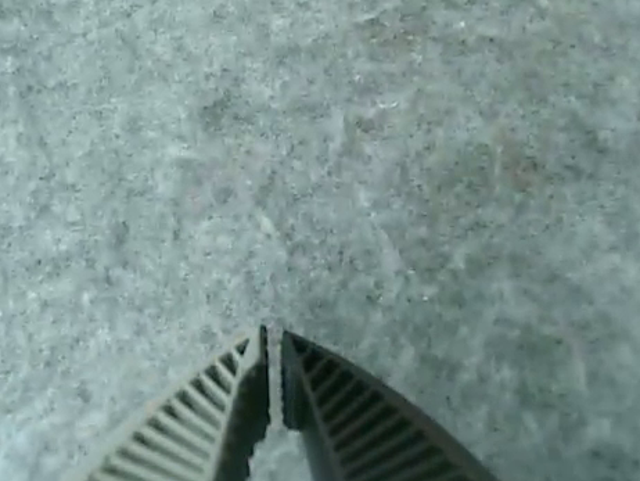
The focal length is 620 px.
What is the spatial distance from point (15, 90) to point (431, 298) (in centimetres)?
12.7

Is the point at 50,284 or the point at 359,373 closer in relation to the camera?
the point at 359,373

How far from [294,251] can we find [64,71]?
0.276ft

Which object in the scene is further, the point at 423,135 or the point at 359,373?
the point at 423,135

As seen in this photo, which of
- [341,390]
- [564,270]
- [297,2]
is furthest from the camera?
[297,2]

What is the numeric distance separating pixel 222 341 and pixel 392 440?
0.219 feet

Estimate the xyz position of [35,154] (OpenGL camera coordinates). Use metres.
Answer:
(-0.077, 0.023, -0.170)

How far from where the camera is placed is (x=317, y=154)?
0.164 meters

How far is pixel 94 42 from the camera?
0.582 ft

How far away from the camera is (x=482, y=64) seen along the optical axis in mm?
166

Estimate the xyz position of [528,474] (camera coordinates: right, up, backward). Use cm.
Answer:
(4.6, -5.2, -14.0)

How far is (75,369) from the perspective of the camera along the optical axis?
0.154 m

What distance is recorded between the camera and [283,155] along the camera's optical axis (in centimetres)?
16.4

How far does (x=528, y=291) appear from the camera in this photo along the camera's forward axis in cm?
15.0

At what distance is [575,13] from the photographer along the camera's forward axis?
168 millimetres

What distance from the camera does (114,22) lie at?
0.179 m

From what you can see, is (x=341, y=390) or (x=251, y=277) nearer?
(x=341, y=390)

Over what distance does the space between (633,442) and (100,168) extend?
146mm

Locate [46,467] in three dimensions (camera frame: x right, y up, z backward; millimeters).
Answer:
(-65, -54, -148)

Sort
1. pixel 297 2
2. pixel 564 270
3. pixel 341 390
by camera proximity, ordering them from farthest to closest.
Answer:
pixel 297 2
pixel 564 270
pixel 341 390

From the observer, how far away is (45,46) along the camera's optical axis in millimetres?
178

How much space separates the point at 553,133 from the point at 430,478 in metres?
0.104

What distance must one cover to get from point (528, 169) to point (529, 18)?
0.141 ft
